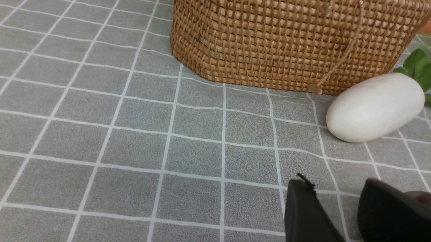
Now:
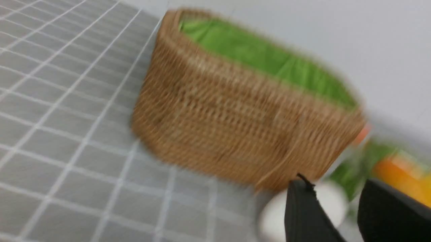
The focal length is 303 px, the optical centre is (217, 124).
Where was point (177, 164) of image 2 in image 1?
[226, 82]
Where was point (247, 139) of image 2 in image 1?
[299, 38]
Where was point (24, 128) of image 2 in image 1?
[71, 66]
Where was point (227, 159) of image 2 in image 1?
[280, 66]
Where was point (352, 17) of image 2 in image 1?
out of view
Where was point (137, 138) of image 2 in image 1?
[179, 63]
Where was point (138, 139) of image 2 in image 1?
[181, 64]
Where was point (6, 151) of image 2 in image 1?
[63, 90]
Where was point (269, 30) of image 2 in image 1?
out of view
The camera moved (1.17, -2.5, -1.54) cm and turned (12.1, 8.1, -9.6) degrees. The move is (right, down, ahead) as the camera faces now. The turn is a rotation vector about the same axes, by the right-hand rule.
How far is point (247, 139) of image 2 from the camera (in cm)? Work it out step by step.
In image 1: (299, 38)
Lens distortion: small
With the camera's turn undone = (299, 38) rotated by (-12.1, -8.1, 9.6) degrees = (260, 116)
Disparity in y = 116 - 139 = -23 px
Pixels from centre = 116 - 124 = -8 px
Depth = (focal length * move down - pixels from centre * move ahead) / disparity = (303 * (-2.5) - (-8) * (-1.54)) / (-23) = (-757.5 - 12.32) / (-23) = -769.82 / (-23) = 33.5 cm
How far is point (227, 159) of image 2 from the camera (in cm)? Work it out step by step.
In image 1: (280, 66)
Lens distortion: small
With the camera's turn undone = (280, 66) rotated by (-12.1, -8.1, 9.6) degrees = (239, 138)
Disparity in y = 138 - 159 = -21 px
Pixels from centre = 138 - 124 = 14 px
Depth = (focal length * move down - pixels from centre * move ahead) / disparity = (303 * (-2.5) - 14 * (-1.54)) / (-21) = (-757.5 - (-21.56)) / (-21) = -735.94 / (-21) = 35.0 cm
